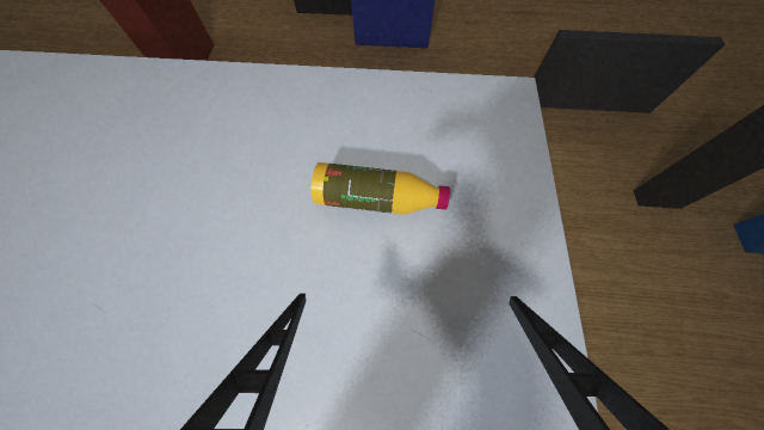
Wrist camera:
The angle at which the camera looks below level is 65 degrees.
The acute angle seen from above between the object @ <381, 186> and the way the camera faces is 82 degrees.
